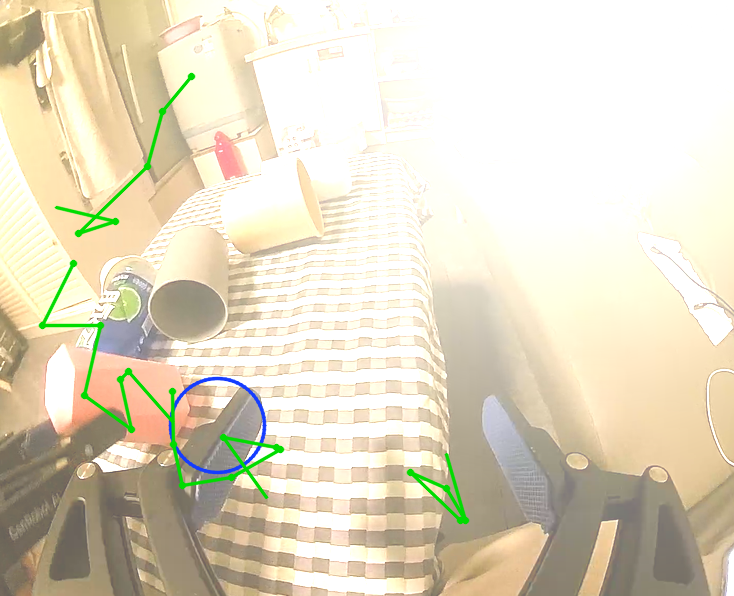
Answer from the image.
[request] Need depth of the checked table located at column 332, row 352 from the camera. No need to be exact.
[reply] 226 millimetres
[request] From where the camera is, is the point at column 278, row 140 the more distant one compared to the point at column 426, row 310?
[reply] Yes
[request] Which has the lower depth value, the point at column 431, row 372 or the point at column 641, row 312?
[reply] The point at column 431, row 372
